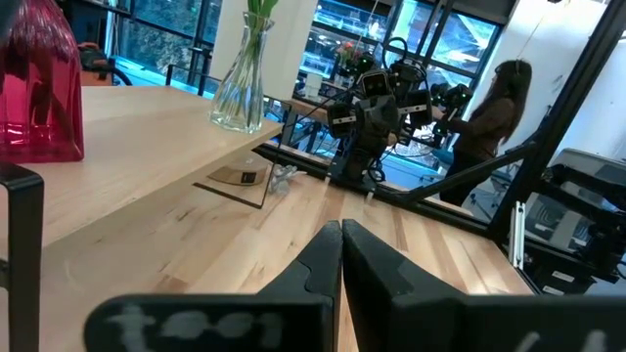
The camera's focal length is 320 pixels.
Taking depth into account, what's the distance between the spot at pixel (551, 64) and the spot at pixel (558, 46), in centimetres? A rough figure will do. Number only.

20

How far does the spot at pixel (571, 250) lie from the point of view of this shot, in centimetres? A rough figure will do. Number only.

79

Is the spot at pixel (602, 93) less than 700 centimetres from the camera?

yes

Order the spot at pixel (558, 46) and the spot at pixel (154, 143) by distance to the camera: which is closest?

spot at pixel (154, 143)

